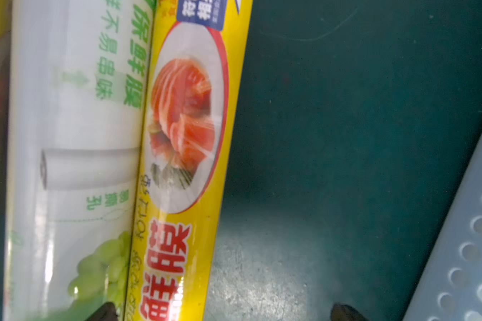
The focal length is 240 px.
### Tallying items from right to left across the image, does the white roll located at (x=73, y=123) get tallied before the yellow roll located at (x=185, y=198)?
No

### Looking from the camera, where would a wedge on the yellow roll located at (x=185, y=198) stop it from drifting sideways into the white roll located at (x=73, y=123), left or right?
Left

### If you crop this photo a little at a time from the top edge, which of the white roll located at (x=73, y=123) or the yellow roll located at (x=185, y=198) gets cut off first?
The white roll

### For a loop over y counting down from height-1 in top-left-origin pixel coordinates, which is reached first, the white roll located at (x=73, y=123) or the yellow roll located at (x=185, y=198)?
The yellow roll

